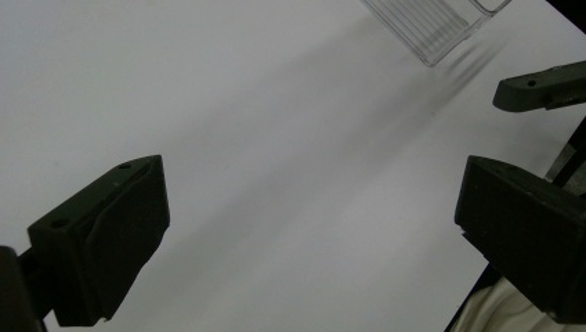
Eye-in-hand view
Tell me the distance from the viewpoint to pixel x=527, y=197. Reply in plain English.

Approximately 6.7 centimetres.

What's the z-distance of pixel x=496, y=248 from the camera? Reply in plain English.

Maybe 7.7 centimetres.

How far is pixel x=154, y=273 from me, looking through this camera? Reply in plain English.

It's about 19.2 centimetres away.

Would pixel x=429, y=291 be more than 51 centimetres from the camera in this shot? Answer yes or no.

no

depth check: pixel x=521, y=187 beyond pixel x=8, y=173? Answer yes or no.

no

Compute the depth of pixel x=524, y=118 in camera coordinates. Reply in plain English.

I'd estimate 31.9 centimetres.

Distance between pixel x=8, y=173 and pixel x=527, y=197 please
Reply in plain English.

Roughly 26.5 centimetres in a straight line.

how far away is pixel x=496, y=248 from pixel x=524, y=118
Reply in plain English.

Roughly 31.9 centimetres.

